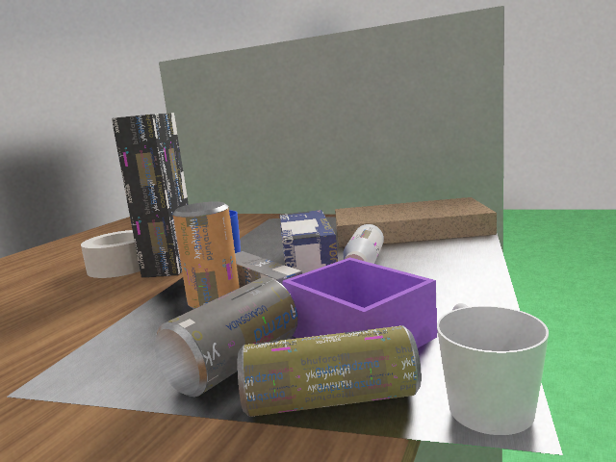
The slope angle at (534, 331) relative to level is 85°.
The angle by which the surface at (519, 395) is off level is 84°.
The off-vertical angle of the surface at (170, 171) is 0°.
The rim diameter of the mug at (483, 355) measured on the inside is 7.0 cm.
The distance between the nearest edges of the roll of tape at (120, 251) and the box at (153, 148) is 0.6 cm.
